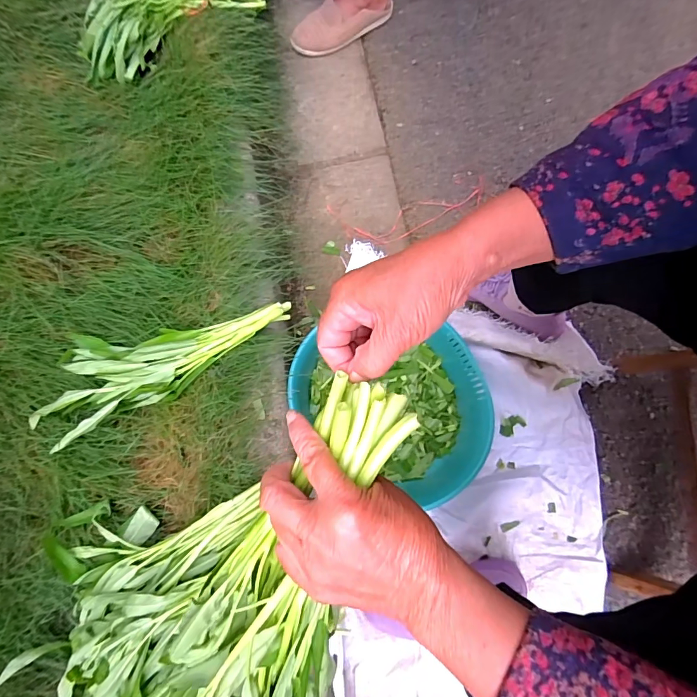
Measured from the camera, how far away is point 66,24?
821 millimetres

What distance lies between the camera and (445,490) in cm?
59.3

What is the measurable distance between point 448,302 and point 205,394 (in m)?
0.45

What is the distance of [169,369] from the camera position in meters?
0.59

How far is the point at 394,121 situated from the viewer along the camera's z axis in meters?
0.84

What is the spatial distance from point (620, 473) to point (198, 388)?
69.0 centimetres

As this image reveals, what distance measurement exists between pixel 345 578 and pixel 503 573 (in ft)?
1.65

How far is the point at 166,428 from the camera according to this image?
0.62 m

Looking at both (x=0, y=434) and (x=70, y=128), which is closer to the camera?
(x=0, y=434)

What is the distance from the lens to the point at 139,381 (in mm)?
593

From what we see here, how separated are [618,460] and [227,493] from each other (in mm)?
622

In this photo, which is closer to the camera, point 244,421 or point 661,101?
point 661,101

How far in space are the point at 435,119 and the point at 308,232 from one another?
1.174 feet

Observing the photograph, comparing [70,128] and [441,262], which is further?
[70,128]

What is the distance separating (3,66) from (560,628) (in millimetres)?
1270

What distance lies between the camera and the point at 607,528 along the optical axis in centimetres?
66.3

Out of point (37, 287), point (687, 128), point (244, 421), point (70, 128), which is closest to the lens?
point (687, 128)

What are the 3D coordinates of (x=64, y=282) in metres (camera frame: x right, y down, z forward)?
(-0.502, -0.116, 0.674)

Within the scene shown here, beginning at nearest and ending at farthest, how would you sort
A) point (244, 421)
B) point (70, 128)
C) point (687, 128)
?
point (687, 128)
point (244, 421)
point (70, 128)

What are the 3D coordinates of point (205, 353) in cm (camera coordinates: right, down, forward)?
(-21.8, 0.7, 59.4)

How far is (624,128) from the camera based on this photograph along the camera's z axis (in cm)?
23.3

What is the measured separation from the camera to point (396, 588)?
0.773ft

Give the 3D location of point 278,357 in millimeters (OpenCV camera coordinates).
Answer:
(-112, 13, 623)
